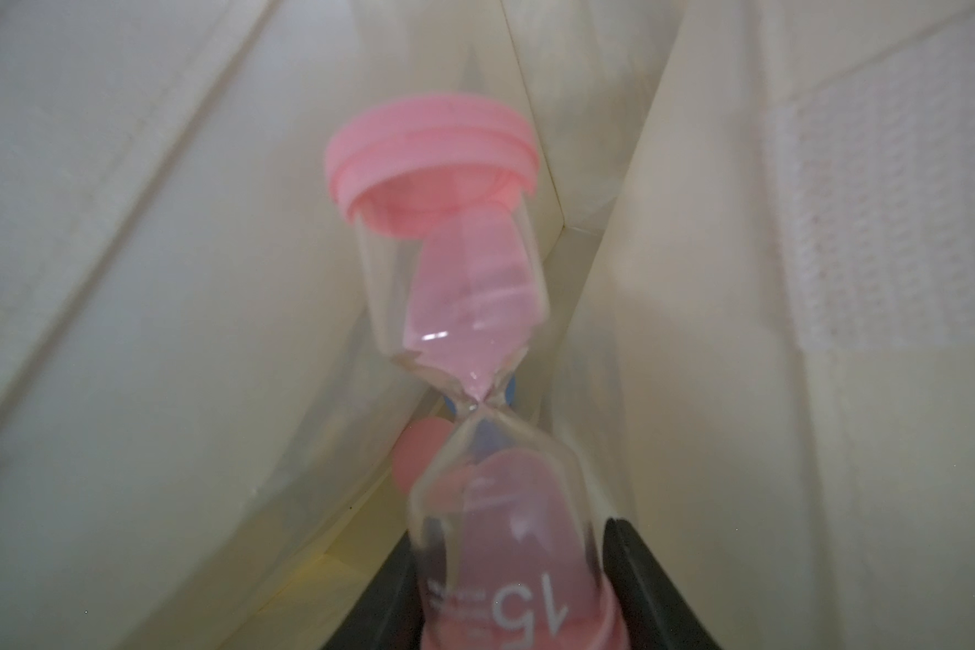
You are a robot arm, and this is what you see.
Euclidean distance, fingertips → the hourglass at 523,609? 0.024 m.
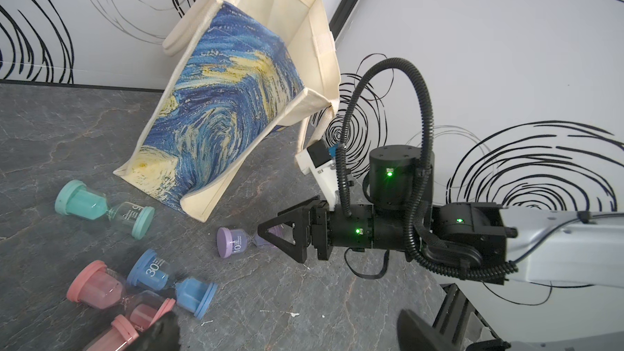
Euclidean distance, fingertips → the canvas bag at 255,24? 0.233 m.
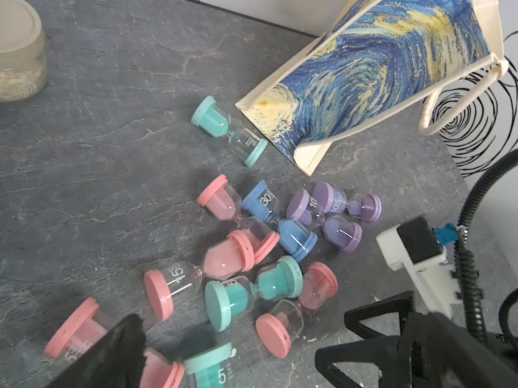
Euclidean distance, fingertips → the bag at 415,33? 0.339 m.
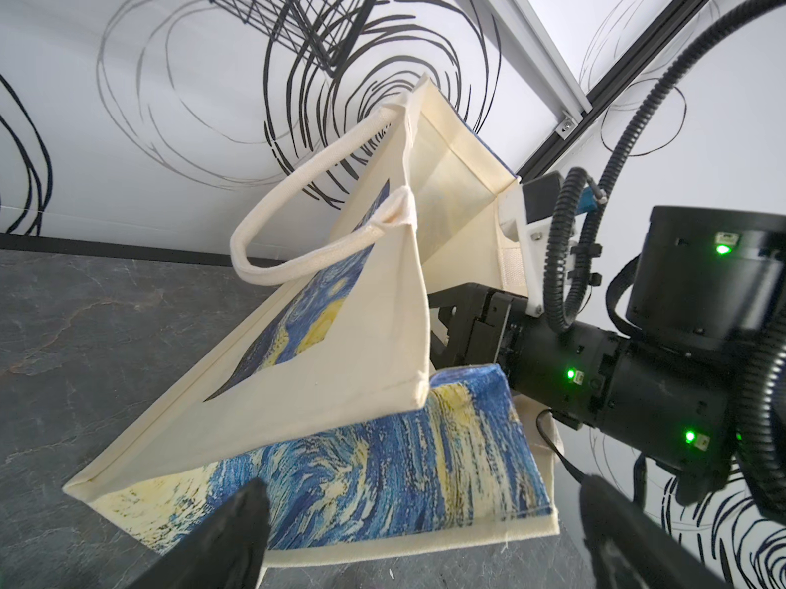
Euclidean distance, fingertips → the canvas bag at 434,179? 0.357 m.
